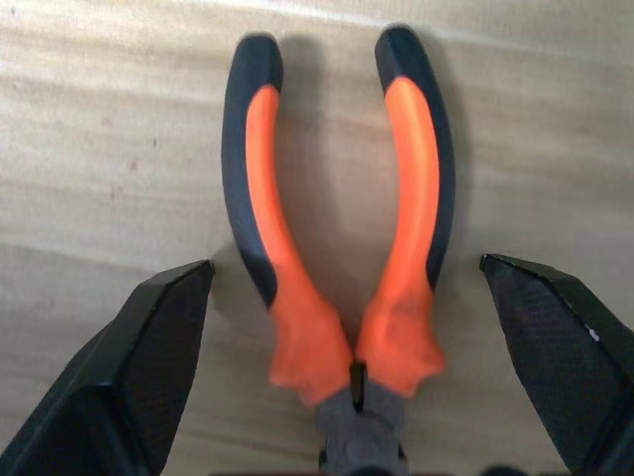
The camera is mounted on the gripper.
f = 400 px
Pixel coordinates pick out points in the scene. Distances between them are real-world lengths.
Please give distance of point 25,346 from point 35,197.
4.1 cm

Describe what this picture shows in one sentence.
A pair of pliers with orange and black handles lies on a light wood-grain surface, between two dark gripper fingers.

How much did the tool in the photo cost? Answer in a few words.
The photo can't tell.

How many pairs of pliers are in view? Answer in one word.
One

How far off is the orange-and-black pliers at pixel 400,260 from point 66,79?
9.9 cm

